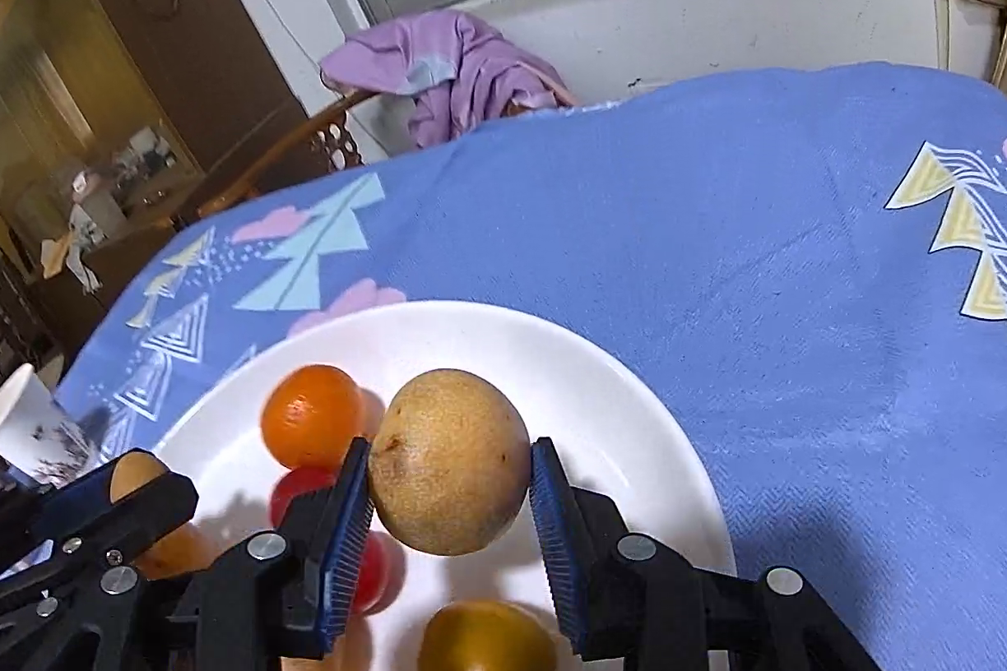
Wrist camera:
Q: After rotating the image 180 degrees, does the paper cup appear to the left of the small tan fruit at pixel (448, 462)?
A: no
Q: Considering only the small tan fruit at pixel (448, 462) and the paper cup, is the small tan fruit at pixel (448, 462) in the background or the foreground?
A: the foreground
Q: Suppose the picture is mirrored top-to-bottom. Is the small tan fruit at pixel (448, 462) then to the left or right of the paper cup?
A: right
